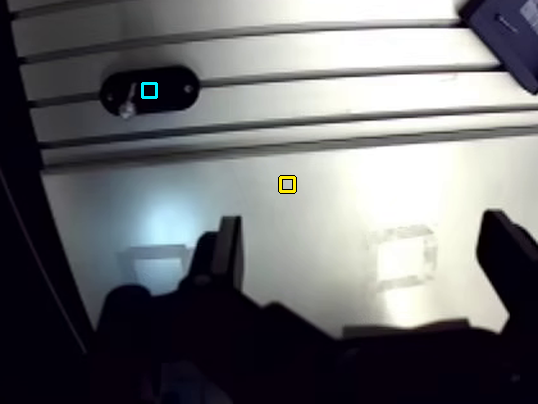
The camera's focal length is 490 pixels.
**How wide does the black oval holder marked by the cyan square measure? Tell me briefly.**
About 47 mm.

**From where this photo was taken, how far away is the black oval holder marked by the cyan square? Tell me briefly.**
It's roughly 478 mm from the lens.

